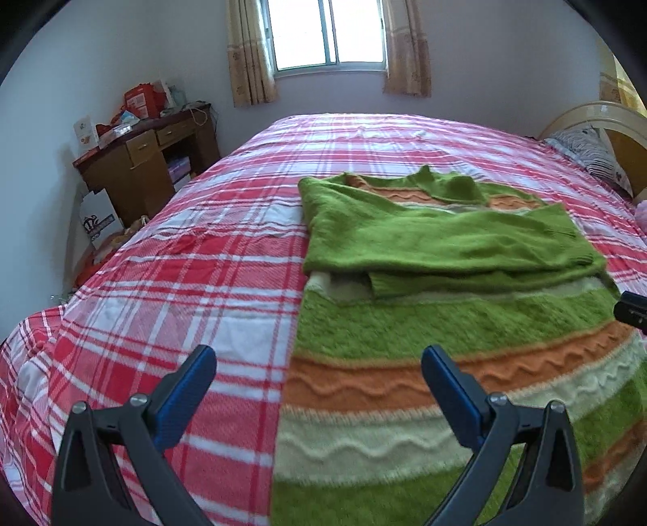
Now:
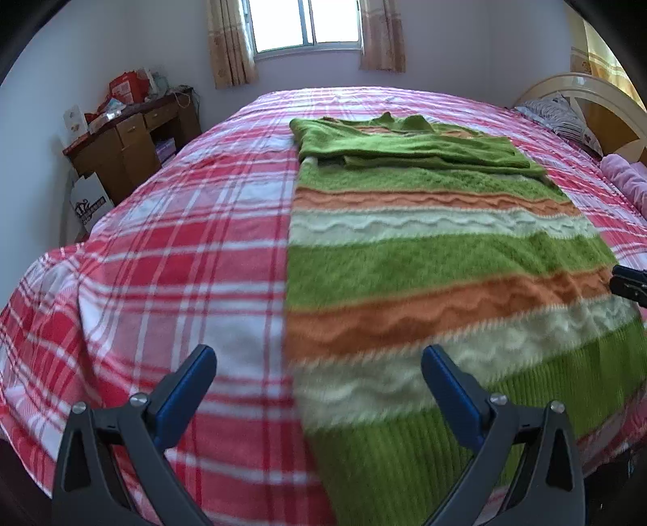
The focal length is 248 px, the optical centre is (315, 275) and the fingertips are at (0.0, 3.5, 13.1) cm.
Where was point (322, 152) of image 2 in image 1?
[339, 264]
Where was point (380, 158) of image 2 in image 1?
[423, 277]
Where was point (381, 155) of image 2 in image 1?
[424, 273]
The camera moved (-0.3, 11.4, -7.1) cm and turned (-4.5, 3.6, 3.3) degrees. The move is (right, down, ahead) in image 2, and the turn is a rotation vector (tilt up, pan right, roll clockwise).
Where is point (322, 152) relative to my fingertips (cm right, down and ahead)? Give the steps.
Same point in image 1: (339, 264)
Lens distortion: too large to triangulate
Estimated depth ≈ 25.1 cm
Right of the camera ≈ 0.8 cm
Down from the camera ≈ -13.7 cm
From the fingertips = (right, down, depth) − fingertips = (0.8, -13.7, 25.1) − (0.0, 3.5, 13.1) = (0.8, -17.2, 12.0) cm
Between the fingers? no
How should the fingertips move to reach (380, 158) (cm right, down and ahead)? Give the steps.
Same point in image 1: (423, 277)
Lens distortion: too large to triangulate
Estimated depth ≈ 24.5 cm
Right of the camera ≈ 7.1 cm
Down from the camera ≈ -12.9 cm
From the fingertips = (right, down, depth) − fingertips = (7.1, -12.9, 24.5) − (0.0, 3.5, 13.1) = (7.1, -16.4, 11.4) cm
Between the fingers? no
